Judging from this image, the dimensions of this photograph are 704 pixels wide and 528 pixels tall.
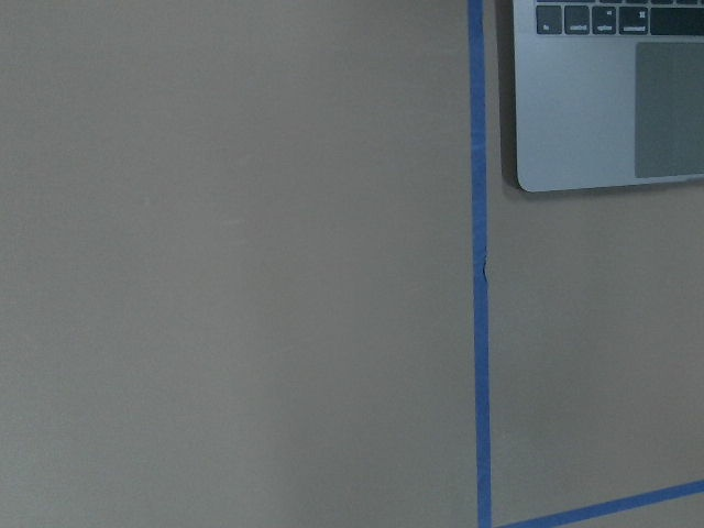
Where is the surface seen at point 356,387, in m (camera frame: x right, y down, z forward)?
(0.003, 0.076, 0.317)

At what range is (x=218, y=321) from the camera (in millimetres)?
293

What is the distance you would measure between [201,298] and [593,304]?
25.7cm

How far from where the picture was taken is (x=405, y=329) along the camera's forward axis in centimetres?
32.0

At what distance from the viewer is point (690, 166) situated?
1.129 ft

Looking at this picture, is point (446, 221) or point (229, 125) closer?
point (229, 125)

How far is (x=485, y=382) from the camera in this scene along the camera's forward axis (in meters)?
0.336

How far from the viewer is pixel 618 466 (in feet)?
1.210

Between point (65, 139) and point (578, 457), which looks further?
point (578, 457)

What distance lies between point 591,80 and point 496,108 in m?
0.063

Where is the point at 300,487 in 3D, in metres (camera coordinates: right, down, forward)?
(-0.032, 0.137, 0.316)

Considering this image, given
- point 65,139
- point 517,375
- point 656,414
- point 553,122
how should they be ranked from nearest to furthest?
point 65,139
point 553,122
point 517,375
point 656,414

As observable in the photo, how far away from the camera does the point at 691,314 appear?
36.8cm

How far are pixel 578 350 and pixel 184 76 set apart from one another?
0.990ft

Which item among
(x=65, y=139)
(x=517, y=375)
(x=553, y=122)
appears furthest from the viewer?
(x=517, y=375)

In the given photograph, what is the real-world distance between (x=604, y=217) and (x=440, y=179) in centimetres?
12.0

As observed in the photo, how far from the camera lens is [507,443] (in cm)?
34.6

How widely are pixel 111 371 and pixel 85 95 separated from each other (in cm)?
14.8

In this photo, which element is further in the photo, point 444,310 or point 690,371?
point 690,371

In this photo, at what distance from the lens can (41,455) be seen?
11.01 inches

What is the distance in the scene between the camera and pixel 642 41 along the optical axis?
324 millimetres

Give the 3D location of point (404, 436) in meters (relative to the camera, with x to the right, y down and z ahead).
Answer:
(0.034, 0.109, 0.328)

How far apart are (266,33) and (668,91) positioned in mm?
259
